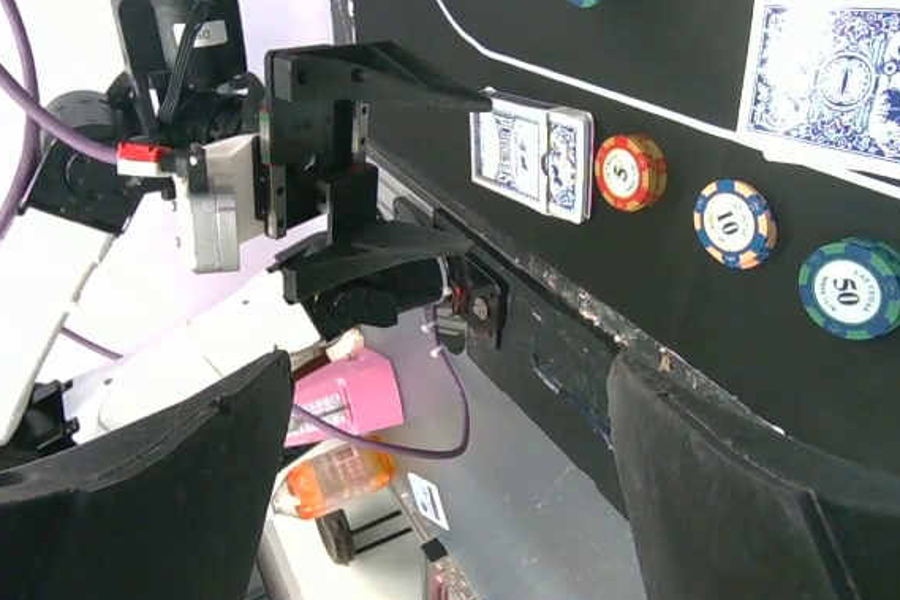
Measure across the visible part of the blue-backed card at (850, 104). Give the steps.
True span ≈ 5.9 cm
Edge pixels: (846, 167), (857, 7)
Apparent span = √((857 - 846)² + (167 - 7)²) = 160 px
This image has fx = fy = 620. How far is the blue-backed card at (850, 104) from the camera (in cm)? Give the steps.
Depth = focal length × true span / apparent span = 620 × 5.9 / 160 = 22.9 cm
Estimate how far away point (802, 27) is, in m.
0.245
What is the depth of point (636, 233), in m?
0.359
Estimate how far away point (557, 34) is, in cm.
37.0
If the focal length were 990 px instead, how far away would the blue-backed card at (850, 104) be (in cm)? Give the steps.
Depth = focal length × true span / apparent span = 990 × 5.9 / 160 = 36.5 cm
